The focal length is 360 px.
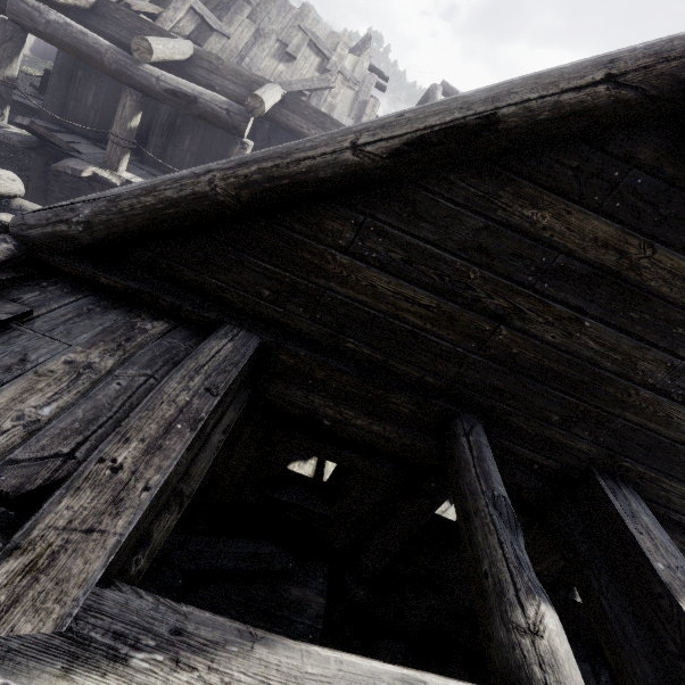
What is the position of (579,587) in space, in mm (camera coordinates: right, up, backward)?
(2108, -2172, -3242)

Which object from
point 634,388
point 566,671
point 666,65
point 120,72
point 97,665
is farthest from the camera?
point 120,72

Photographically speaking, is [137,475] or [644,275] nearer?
[137,475]

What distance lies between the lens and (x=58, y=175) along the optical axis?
31.8 feet

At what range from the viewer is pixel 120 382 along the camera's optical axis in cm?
241

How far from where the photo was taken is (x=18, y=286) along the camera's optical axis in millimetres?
2989

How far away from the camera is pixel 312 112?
31.4 feet

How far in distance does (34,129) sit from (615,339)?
31.9ft

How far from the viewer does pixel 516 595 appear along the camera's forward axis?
201cm

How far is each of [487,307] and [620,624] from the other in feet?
8.62

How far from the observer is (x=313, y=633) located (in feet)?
13.9

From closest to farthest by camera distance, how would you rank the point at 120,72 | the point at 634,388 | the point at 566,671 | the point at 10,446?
the point at 566,671
the point at 10,446
the point at 634,388
the point at 120,72

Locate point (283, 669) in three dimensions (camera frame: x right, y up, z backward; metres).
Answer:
(-0.22, -1.25, -1.41)

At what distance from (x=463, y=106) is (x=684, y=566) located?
3902mm

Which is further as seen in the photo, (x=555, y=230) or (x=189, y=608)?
(x=555, y=230)

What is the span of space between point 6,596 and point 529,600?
7.76ft

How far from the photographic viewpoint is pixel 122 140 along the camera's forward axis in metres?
7.65

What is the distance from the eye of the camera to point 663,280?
288 cm

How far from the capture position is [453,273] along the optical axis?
3.06 m

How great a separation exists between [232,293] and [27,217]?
5.87 ft

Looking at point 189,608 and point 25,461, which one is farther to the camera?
point 25,461

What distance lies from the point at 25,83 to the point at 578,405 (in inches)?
1391

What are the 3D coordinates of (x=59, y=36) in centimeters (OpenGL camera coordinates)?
(-533, 577, -684)
